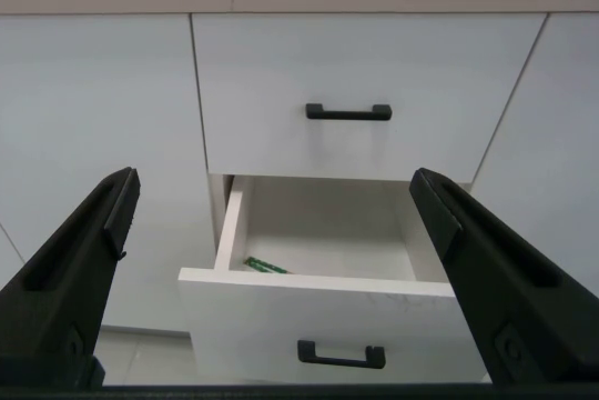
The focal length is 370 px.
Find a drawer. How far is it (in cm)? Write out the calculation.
Position in the image: (432, 66)
Endpoints: (201, 98), (507, 98)
Size in the image = 507 - 201 = 306 px
Physical size ≈ 37.3 cm
Depth = focal length * physical size / size in the image = 370 * 37.3 / 306 = 45.1 cm
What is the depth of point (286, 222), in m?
0.71
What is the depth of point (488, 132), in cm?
46.9
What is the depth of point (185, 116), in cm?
48.5
